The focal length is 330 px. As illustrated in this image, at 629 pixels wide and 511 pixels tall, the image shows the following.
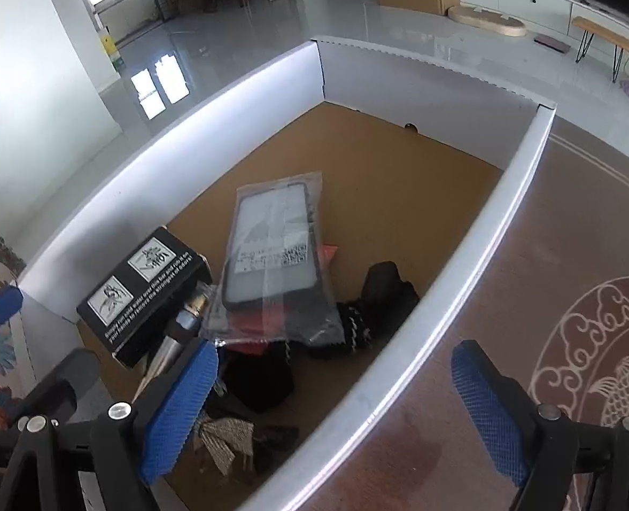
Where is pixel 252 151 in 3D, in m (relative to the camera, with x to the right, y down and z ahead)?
(-0.078, -0.130, 0.394)

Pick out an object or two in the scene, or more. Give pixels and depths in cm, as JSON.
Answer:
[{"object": "phone case", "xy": [272, 250], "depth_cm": 25.1}, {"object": "box", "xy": [438, 313], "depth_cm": 14.6}]

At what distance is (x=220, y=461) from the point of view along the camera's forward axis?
16.2cm

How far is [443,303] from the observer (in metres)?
0.15

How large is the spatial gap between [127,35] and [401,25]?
4.24 metres

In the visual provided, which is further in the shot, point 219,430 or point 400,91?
point 400,91

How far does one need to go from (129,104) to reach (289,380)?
8.828ft

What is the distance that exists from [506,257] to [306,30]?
8.635ft

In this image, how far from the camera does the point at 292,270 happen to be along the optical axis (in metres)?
0.23

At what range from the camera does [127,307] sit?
20.0 cm

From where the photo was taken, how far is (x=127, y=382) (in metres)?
0.26

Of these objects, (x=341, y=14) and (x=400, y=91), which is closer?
(x=400, y=91)

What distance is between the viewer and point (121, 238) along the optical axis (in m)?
0.31

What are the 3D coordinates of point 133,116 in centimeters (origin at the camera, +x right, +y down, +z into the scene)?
(-128.5, -96.7, 192.3)

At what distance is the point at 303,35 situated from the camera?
6.949ft

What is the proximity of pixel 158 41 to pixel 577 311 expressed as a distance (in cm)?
463.6

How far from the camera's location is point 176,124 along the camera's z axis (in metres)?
0.30
